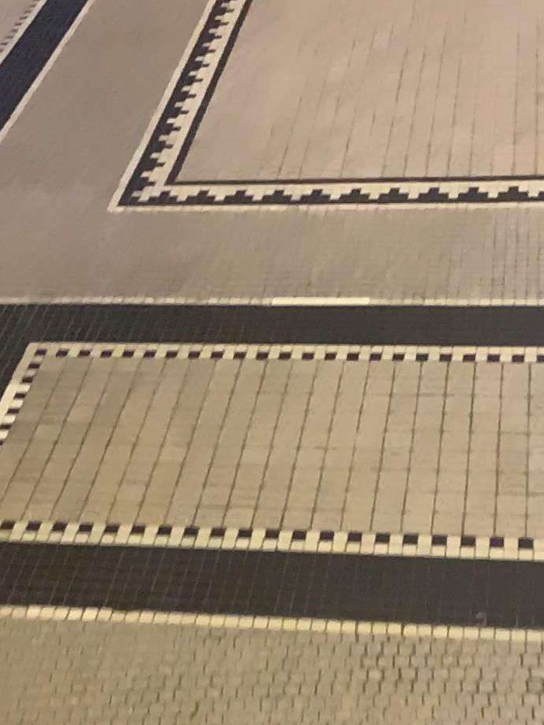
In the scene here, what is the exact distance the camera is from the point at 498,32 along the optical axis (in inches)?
120

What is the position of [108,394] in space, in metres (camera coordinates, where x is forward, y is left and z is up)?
(2.10, 0.27, -0.05)

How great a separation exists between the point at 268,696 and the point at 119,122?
66.1 inches

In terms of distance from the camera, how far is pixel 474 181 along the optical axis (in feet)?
8.23

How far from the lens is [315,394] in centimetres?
203

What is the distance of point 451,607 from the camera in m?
1.65

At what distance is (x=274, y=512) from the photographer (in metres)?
1.82

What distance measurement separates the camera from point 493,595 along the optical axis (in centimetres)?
166

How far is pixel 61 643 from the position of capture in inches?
65.8

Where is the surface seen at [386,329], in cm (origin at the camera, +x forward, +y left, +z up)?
(215, -20, 6)

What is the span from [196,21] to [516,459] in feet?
6.18

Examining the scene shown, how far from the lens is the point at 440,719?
59.1 inches

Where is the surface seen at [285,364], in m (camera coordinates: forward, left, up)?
(2.10, -0.02, 0.00)

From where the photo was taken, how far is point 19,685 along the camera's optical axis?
162 centimetres
